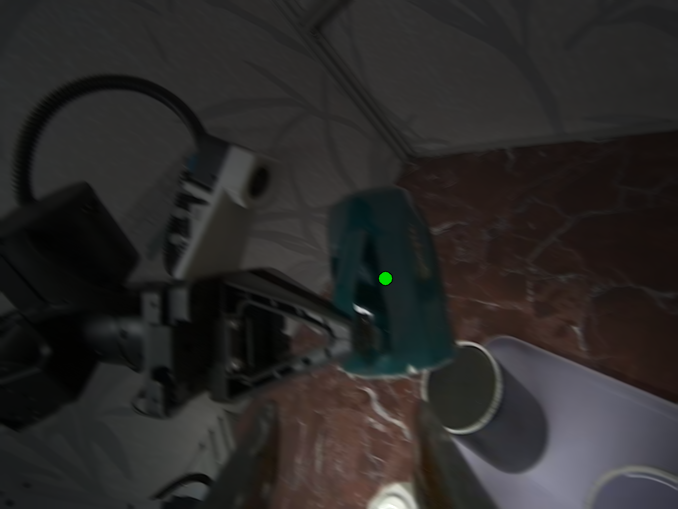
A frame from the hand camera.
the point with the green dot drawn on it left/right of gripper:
Right
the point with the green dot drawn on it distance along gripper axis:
90 mm
